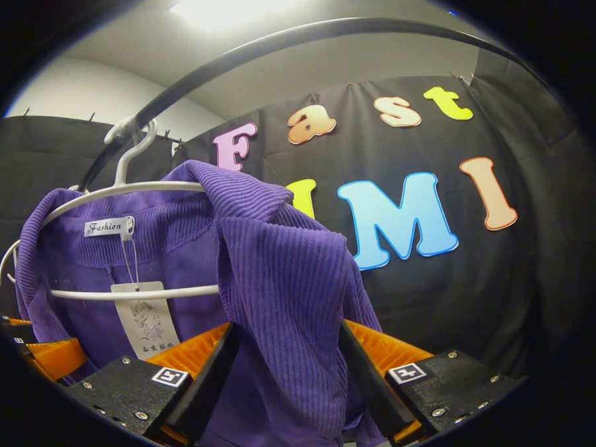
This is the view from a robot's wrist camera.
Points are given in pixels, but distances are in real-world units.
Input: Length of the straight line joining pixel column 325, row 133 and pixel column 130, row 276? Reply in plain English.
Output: roughly 84.3 cm
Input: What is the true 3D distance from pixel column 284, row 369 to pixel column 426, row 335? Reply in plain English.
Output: About 58.9 cm apart.
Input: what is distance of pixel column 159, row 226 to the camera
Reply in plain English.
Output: Around 15.1 cm.
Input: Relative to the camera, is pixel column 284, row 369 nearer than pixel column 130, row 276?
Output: Yes
